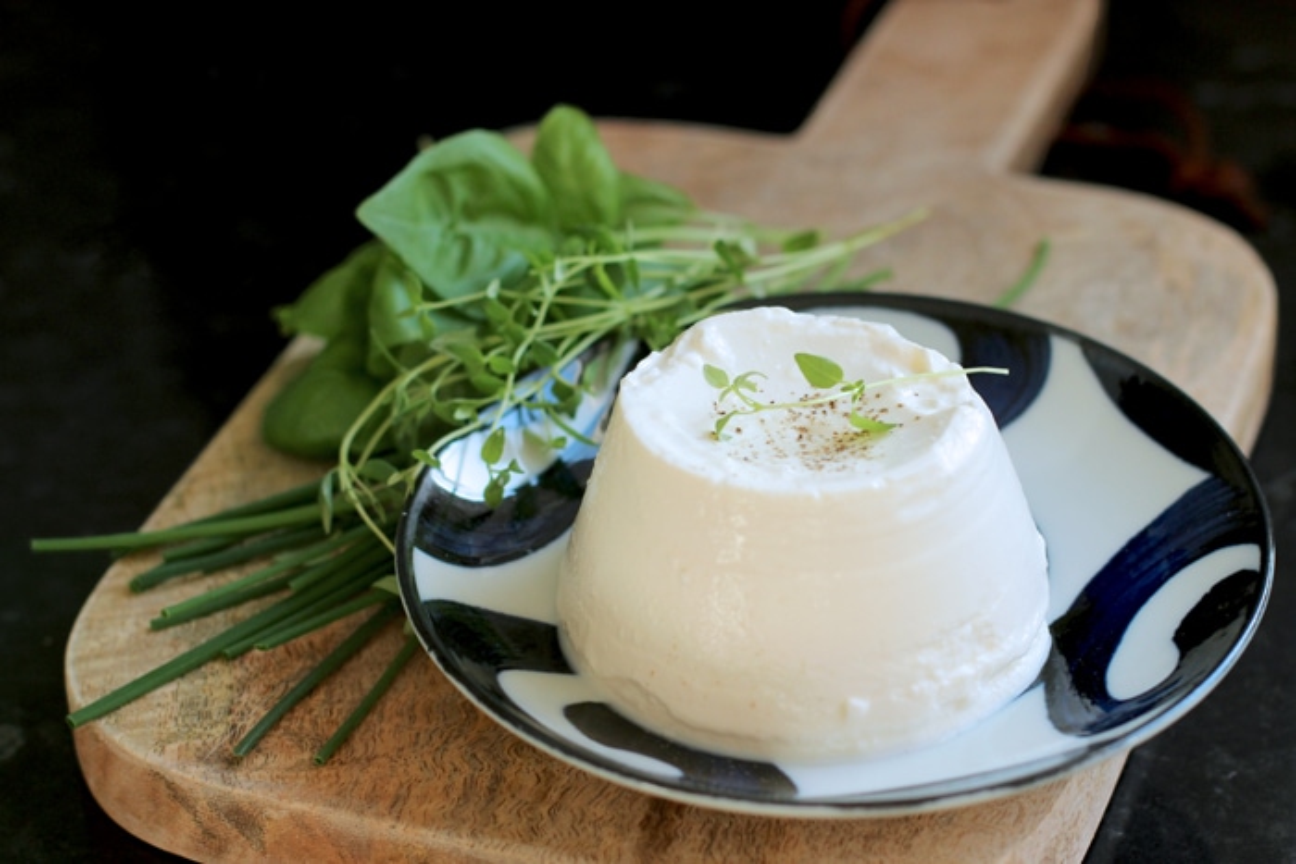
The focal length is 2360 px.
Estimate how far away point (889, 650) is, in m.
0.467
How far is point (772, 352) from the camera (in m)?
0.505
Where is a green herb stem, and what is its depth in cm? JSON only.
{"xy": [184, 533], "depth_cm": 55.9}
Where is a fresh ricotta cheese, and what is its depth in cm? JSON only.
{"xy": [802, 552], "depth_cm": 46.2}
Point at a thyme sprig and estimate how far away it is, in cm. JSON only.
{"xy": [821, 382], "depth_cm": 48.7}
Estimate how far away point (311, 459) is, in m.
0.602
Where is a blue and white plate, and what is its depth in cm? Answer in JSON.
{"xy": [1093, 517], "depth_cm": 53.3}
